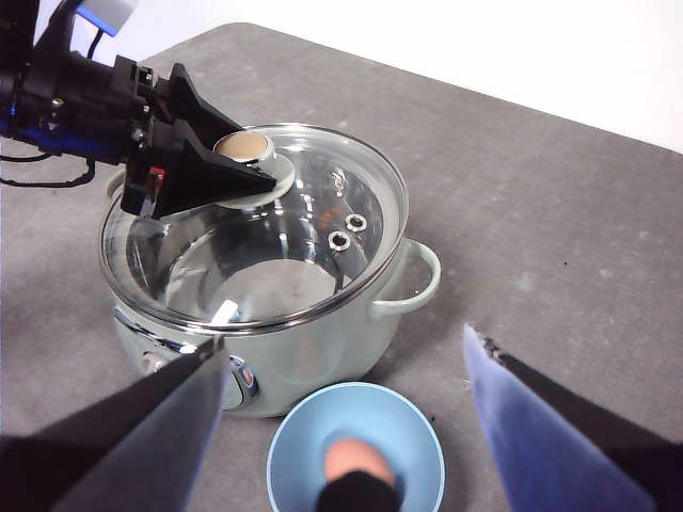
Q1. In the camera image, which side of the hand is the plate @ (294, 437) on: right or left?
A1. Left

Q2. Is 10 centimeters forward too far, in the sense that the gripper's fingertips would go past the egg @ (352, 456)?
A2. No

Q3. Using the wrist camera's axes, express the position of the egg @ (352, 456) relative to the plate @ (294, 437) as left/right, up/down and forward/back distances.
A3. 4.3 centimeters to the right, 1.1 centimeters down, 0.5 centimeters back

